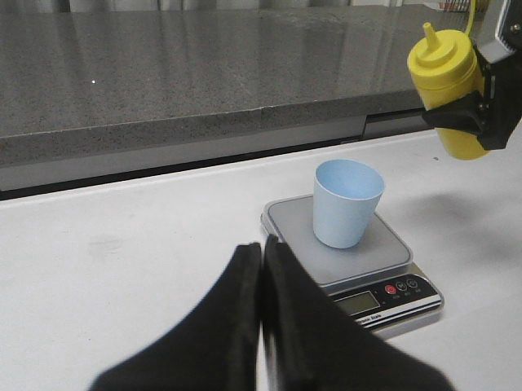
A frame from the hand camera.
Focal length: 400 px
Please estimate the real-world length of the cup located at 348,187, taking its longest visible dimension. Use mm. No need to be exact.
99 millimeters
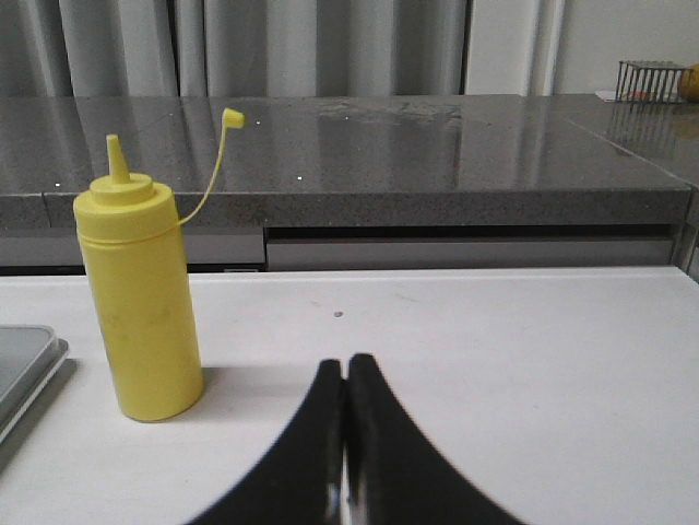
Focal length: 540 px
Please estimate the real-world length of the bottle located at 127,219, taking its longest visible dimension. Use mm. No need to be exact.
202 millimeters
